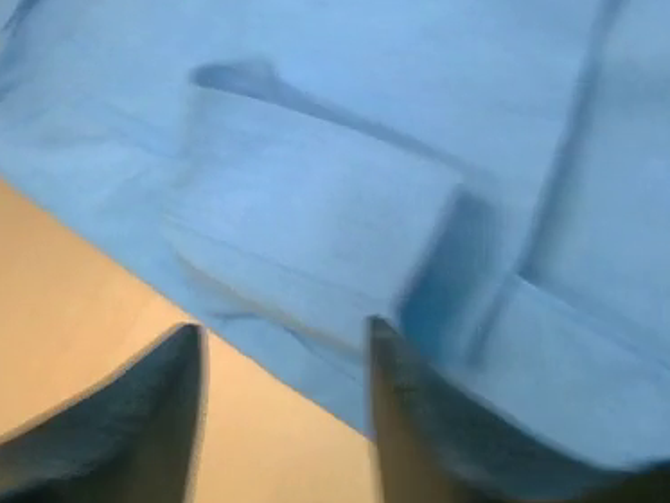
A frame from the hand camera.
How far back from the lens is the surface at (656, 239) in inches? Tell me briefly.
10.0 inches from the camera.
Based on this photo, what's the distance between the surface at (546, 304) and the surface at (403, 212) in inches? Tell me briefly.
Just about 2.5 inches.
Give me the range from the camera to the surface at (546, 304). Measure in inches. Tell me briefly.
Depth: 10.4 inches.
How far from the camera would you say the surface at (396, 444) is in inches? Tell me briefly.
I'd estimate 3.7 inches.
farther from camera: the surface at (403, 212) or the surface at (246, 453)? Tell me briefly.
It would be the surface at (246, 453).
Find the real distance, not the image one, between the surface at (246, 453) and the surface at (396, 444). Measure in inches. Tell me briefly.
9.2 inches or so.
depth from camera for the surface at (405, 65)
Measure in inches. Tell me briefly.
11.7 inches.
How far does the camera sit from the surface at (554, 360) in inches? Tell me briefly.
Approximately 10.3 inches.
